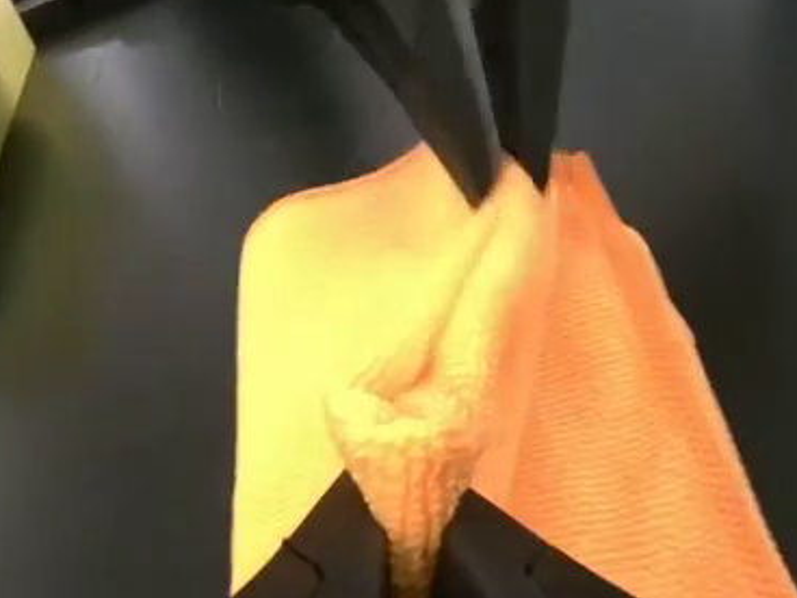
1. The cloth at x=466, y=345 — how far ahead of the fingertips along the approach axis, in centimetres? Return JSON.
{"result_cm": 1.1}
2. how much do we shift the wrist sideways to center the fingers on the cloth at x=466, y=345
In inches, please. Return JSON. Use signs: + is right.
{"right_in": 0.5}
